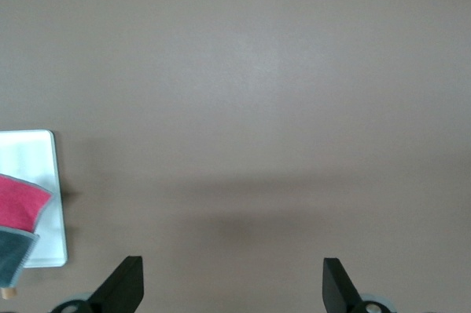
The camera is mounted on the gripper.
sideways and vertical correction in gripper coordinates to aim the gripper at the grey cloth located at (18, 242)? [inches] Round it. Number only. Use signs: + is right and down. [-13, 4]
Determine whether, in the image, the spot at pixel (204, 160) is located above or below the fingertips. above
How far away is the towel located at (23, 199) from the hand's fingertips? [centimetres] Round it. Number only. 44
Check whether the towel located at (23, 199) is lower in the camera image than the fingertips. no
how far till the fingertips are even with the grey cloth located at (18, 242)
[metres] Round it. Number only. 0.26
